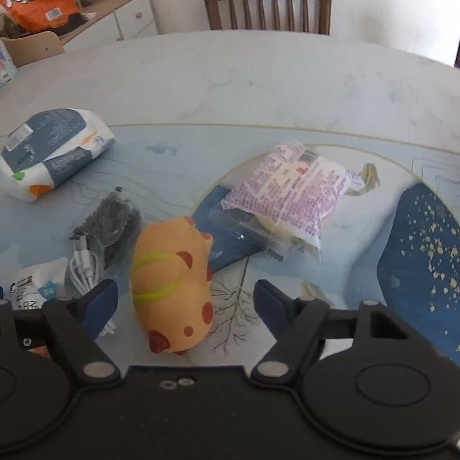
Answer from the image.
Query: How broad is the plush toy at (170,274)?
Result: Probably around 4.2cm.
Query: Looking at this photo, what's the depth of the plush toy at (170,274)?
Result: It's 14.2cm away.
